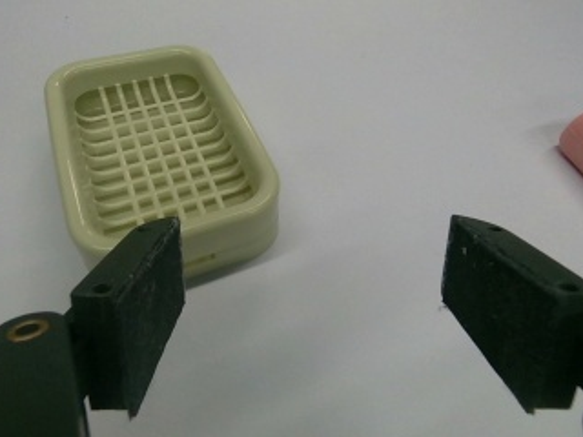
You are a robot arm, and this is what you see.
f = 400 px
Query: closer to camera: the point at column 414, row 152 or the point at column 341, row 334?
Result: Looks like the point at column 341, row 334.
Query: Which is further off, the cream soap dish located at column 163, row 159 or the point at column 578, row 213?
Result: The point at column 578, row 213 sits farther back.
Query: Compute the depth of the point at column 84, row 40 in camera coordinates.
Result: Around 260 mm.
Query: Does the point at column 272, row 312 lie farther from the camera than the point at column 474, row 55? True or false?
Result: False
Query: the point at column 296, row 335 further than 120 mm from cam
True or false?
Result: True
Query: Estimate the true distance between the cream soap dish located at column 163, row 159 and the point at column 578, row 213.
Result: It's about 218 mm.
